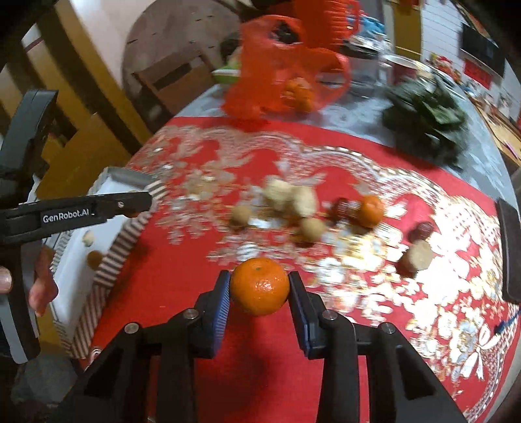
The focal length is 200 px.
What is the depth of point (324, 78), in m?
0.361
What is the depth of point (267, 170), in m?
0.256
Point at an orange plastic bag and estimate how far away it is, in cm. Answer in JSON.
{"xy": [272, 65], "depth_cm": 20.3}
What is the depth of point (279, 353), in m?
0.150
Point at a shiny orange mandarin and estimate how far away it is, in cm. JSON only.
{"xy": [259, 284], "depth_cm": 10.2}
